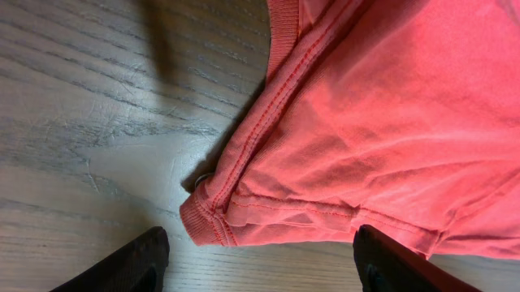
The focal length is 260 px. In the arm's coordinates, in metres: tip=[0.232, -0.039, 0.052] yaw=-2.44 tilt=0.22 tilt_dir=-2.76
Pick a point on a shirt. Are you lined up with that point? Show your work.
Shirt: at (206, 223)
Where the gripper would land: (239, 161)
Offset right in the picture ≈ -0.021 m
Offset up in the picture ≈ -0.034 m
Picture right, in the arm's axes = (cos(yaw), sin(yaw)) = (cos(-2.44), sin(-2.44)) = (-0.764, -0.645)
Picture up, in the arm's axes = (-sin(yaw), cos(yaw)) = (0.645, -0.764)
Move = offset right × picture right + offset up × picture up = -0.021 × (-0.764, -0.645) + (-0.034) × (0.645, -0.764) = (-0.006, 0.040) m
Target = tip + move = (0.232, -0.039) + (-0.006, 0.040) = (0.226, 0.001) m
Length of the move = √((-0.006)² + 0.040²) = 0.040 m
Lined up (within 0.02 m)? 0.040 ≥ 0.02, so no
